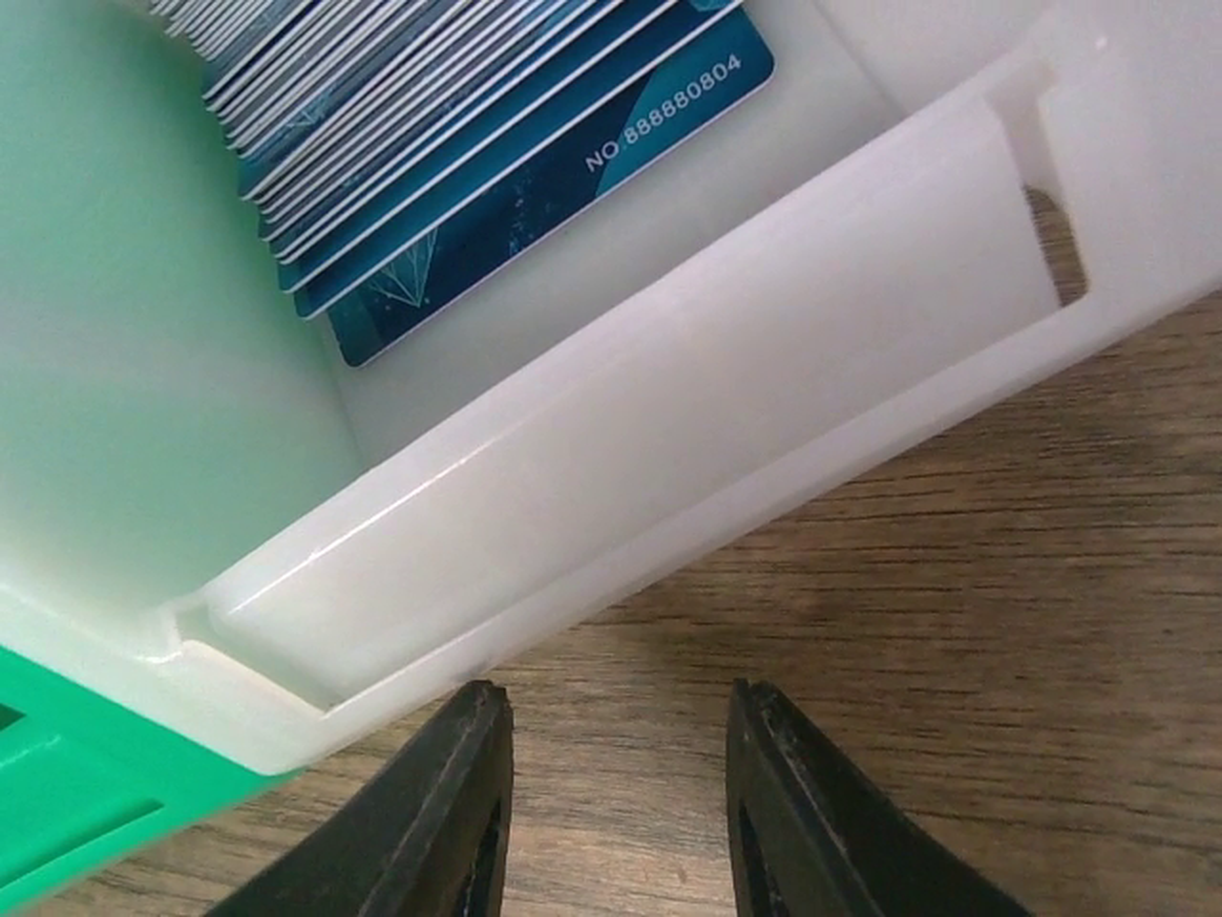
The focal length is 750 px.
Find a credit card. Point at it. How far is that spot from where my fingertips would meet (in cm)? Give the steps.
Where the fingertips would meet: pixel (619, 727), depth: about 9.5 cm
Credit card: pixel (652, 115), depth: about 10.8 cm
Ahead = object depth - fingertip depth = 10.8 - 9.5 = 1.3 cm
Right of the fingertips: about 0.5 cm
Down from the fingertips: about -8.4 cm
Straight-line distance = sqrt(ahead^2 + right^2 + down^2) = sqrt(1.3^2 + 0.5^2 + (-8.4)^2) = 8.5 cm
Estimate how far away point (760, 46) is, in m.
0.103
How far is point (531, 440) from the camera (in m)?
0.065
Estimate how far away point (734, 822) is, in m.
0.094
